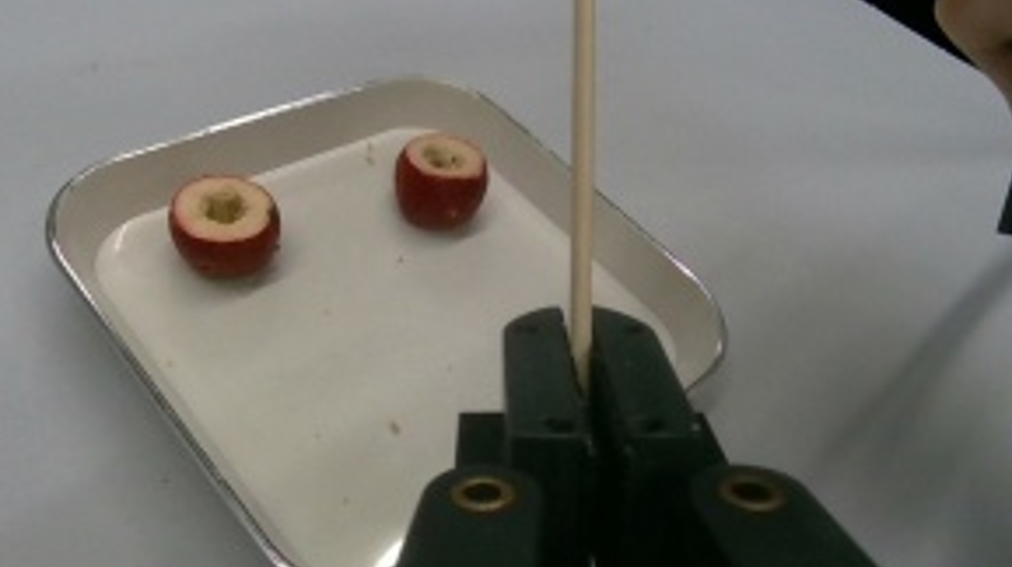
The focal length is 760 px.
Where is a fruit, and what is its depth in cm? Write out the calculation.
Position in the image: (222, 208)
Edge pixels: (169, 227), (278, 227)
Size in pixels = 278 - 169 = 109 px
Physical size ~ 2.8 cm
Distance from the camera = focal length * physical size / size in pixels = 760 * 2.8 / 109 = 19.5 cm
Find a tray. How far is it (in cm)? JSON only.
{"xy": [316, 365], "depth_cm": 20.2}
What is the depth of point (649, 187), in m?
0.29
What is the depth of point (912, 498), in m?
0.22
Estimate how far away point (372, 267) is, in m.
0.23
